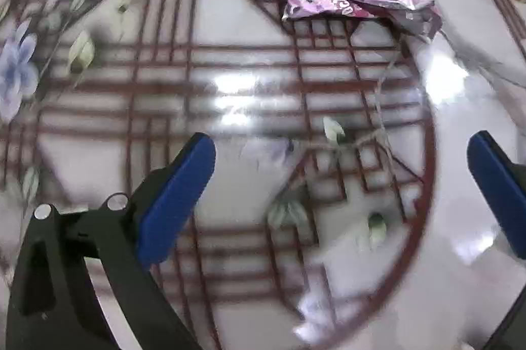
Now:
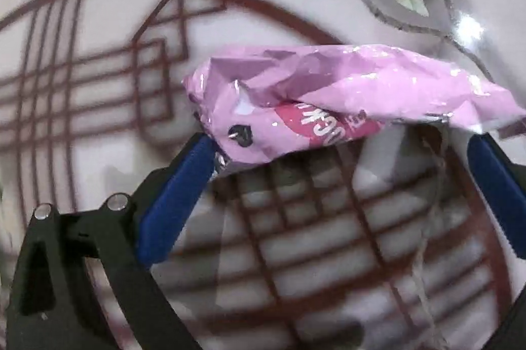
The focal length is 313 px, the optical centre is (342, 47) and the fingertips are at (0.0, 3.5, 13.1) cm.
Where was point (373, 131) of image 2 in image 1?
[365, 17]
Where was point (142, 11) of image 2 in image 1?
out of view
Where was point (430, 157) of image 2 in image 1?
[393, 41]
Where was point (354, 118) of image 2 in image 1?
[357, 6]
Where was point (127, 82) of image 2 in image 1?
out of view
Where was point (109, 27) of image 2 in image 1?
out of view
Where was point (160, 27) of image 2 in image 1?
out of view
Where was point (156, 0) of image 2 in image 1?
out of view
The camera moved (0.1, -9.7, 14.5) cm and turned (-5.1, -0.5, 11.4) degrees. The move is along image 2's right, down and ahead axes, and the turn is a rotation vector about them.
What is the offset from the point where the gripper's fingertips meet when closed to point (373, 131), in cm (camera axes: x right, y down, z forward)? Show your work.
Match in image 1: (365, 17)
Lens distortion: small
Without the rotation = (365, 17) rotated by (5.1, 0.5, -11.4) degrees = (359, -16)
Disparity in y = -16 - 131 = -147 px
Pixels from centre = -16 - 47 = -63 px
Depth = (focal length · move down - pixels from centre · move ahead) / disparity = (313 · (-9.7) - (-63) · 14.5) / (-147) = (-3036.1 - (-913.5)) / (-147) = -2122.6 / (-147) = 14.4 cm
Right of the camera = (x - centre x) · depth / focal length = (373 - 342) · 14.4 / 313 = 1.4 cm
Down from the camera = (y - centre y) · depth / focal length = (131 - 47) · 14.4 / 313 = 3.9 cm
From the fingertips = (right, down, depth) - fingertips = (1.4, 3.9, 14.4) - (0.0, 3.5, 13.1) = (1.4, 0.4, 1.3) cm
Is that point where the fingertips would close? maybe
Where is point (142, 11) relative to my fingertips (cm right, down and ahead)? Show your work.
Match in image 1: out of view, so can't triangulate
Estimated depth ≈ 16.0 cm
Right of the camera ≈ -12.1 cm
Down from the camera ≈ -2.1 cm
From the fingertips = (right, down, depth) - fingertips = (-12.1, -2.1, 16.0) - (0.0, 3.5, 13.1) = (-12.1, -5.6, 2.9) cm
Is that point where the fingertips would close? no
